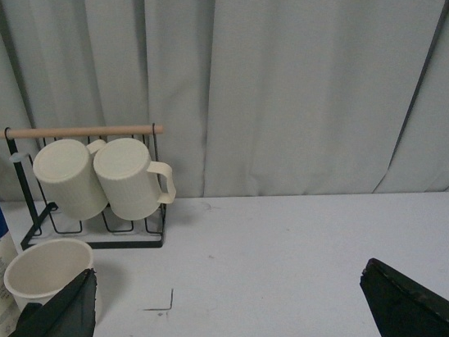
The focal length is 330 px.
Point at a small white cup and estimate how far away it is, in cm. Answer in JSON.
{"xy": [38, 273], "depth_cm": 40.3}
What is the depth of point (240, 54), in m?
0.48
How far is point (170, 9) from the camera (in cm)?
44.6
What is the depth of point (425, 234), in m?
0.54
